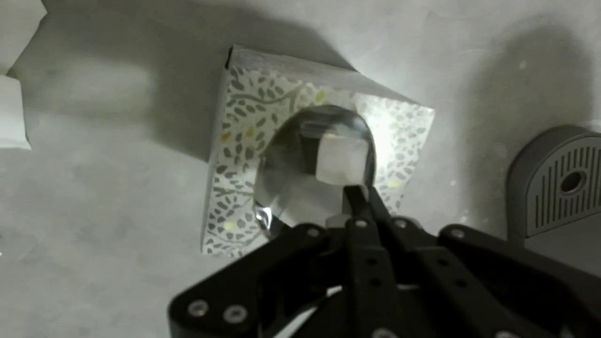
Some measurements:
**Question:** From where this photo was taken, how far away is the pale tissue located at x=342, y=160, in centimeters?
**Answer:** 16.9 cm

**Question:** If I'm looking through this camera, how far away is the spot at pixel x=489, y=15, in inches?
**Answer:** 11.6 in

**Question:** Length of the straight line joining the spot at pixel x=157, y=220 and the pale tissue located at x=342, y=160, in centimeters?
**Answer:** 23.8 cm

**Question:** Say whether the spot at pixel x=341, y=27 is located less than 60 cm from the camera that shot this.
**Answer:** yes

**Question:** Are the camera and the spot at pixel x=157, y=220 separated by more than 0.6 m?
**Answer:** no

